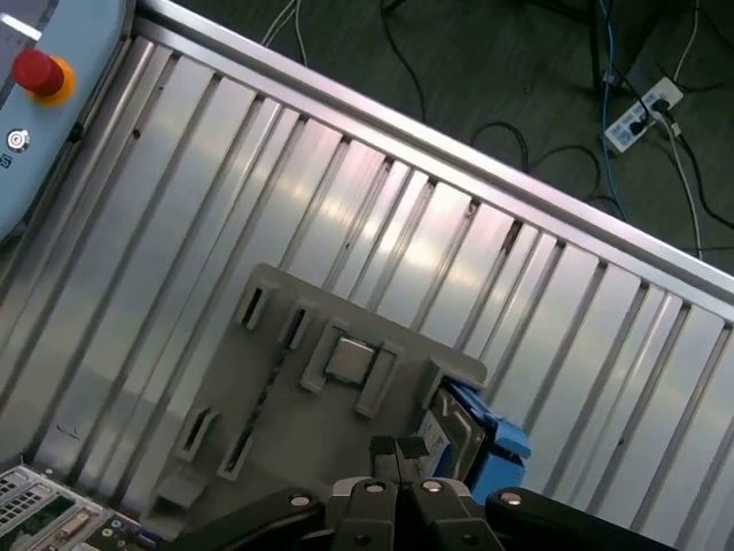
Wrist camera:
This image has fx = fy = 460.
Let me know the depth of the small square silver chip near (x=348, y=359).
0.357 m

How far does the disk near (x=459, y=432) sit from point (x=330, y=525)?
0.162 m

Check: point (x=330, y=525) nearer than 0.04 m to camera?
no

